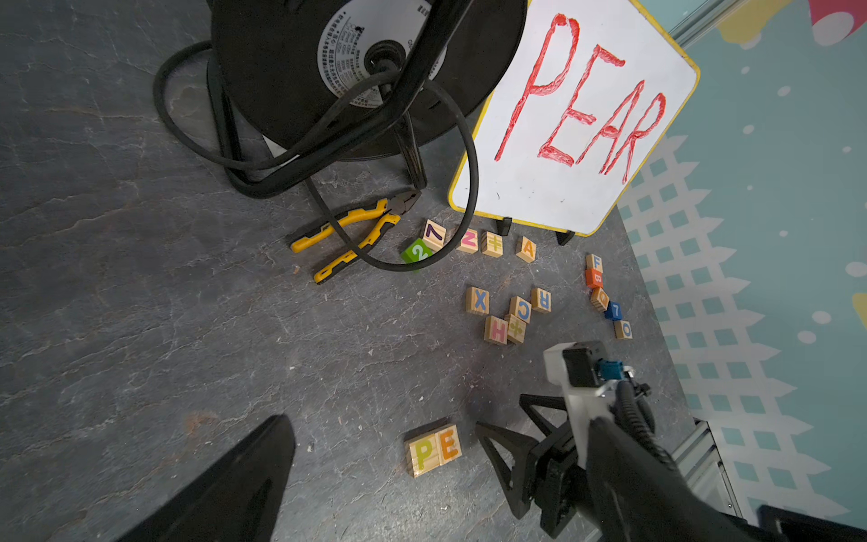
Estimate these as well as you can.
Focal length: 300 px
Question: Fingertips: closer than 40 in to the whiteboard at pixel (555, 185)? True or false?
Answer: True.

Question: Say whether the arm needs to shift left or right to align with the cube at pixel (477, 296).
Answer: Right.

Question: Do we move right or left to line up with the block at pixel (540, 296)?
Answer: Right.

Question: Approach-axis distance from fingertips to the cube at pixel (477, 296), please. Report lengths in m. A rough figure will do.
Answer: ~0.28 m.

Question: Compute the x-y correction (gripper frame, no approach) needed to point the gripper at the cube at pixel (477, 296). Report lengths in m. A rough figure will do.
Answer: 0.05 m right and 0.13 m down.

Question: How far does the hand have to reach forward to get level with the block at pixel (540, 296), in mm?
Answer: ~333 mm.

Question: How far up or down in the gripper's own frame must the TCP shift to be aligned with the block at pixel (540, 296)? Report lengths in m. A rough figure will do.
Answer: 0.17 m down.

